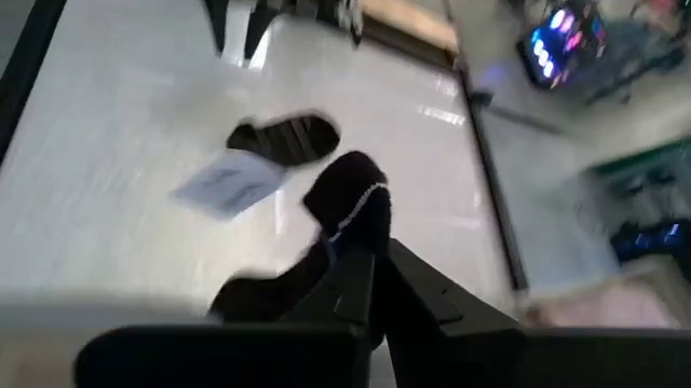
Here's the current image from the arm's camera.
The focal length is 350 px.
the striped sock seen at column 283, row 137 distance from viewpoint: 510 millimeters
